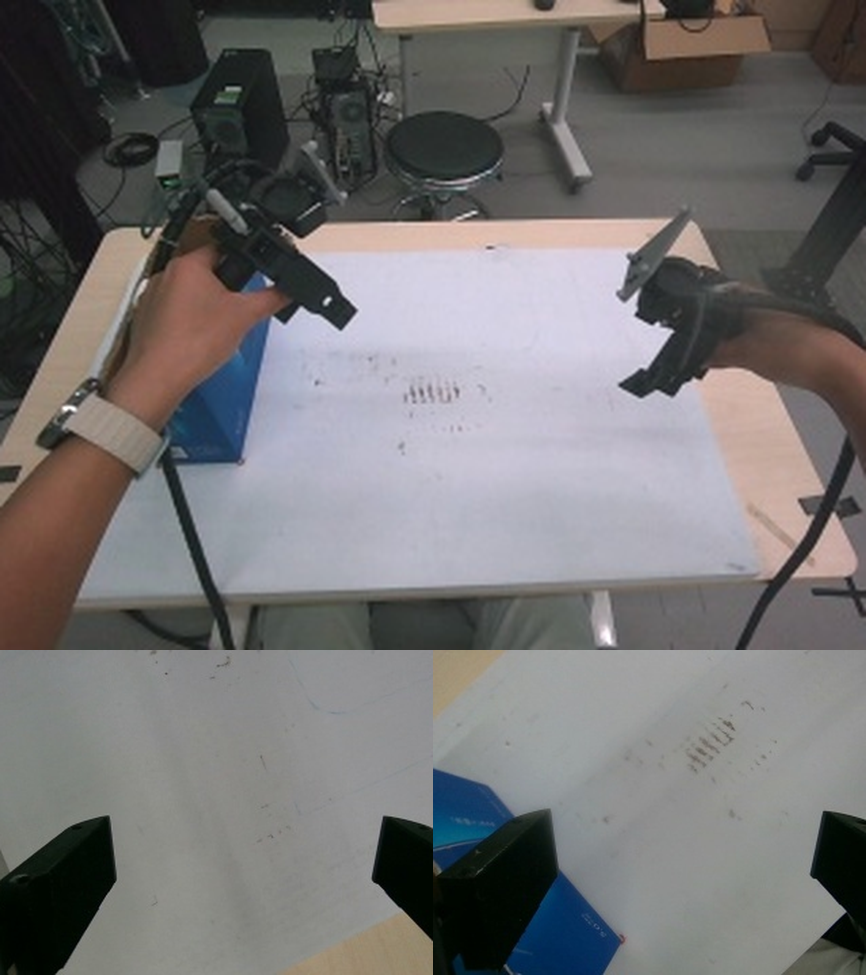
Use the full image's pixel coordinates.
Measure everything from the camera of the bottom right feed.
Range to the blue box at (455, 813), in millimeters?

around 244 mm

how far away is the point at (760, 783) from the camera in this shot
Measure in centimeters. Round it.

around 33 cm

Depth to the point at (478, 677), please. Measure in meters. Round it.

around 0.37 m

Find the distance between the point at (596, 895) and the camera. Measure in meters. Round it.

around 0.33 m

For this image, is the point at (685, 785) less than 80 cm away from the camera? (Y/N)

Y

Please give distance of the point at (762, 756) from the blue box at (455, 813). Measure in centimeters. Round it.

around 31 cm

